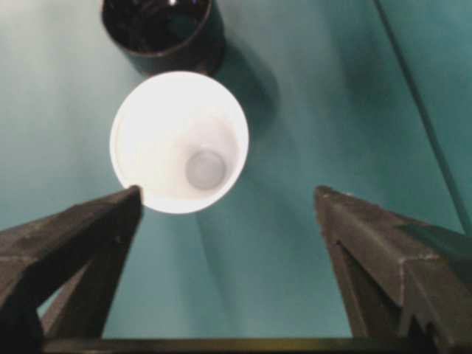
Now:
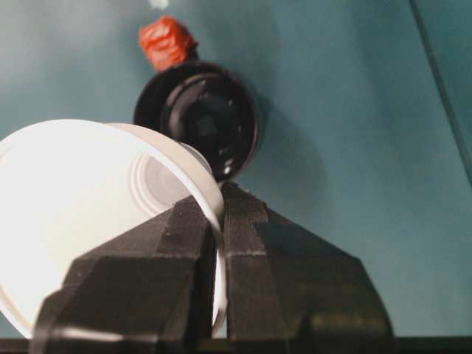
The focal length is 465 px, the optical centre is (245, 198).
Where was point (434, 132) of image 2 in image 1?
[382, 56]
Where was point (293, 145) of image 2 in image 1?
[250, 65]
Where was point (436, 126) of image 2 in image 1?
[384, 51]
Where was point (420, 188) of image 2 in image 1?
[371, 106]
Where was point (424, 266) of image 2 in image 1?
[377, 185]
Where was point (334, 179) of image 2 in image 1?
[287, 96]
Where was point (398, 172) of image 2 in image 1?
[349, 91]
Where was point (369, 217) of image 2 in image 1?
[321, 133]
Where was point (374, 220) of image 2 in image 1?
[325, 136]
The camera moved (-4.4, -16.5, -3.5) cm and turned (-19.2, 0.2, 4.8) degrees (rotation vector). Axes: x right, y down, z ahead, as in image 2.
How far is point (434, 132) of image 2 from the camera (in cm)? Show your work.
Same point in image 1: (382, 56)
Lens distortion: small
With the camera's turn undone = (382, 56) rotated by (19.2, -0.2, -4.8) degrees = (384, -156)
Disparity in y = -156 - 132 = -288 px
Pixels from centre = -156 - 198 = -354 px
Depth = (focal length * move down - pixels from centre * move ahead) / disparity = (465 * (-16.5) - (-354) * (-3.5)) / (-288) = (-7672.5 - 1239) / (-288) = -8911.5 / (-288) = 30.9 cm
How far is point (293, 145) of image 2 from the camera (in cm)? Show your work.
Same point in image 1: (250, 65)
Lens distortion: small
With the camera's turn undone = (250, 65) rotated by (19.2, -0.2, -4.8) degrees = (229, -129)
Disparity in y = -129 - 145 = -274 px
Pixels from centre = -129 - 198 = -327 px
Depth = (focal length * move down - pixels from centre * move ahead) / disparity = (465 * (-16.5) - (-327) * (-3.5)) / (-274) = (-7672.5 - 1144.5) / (-274) = -8817 / (-274) = 32.2 cm
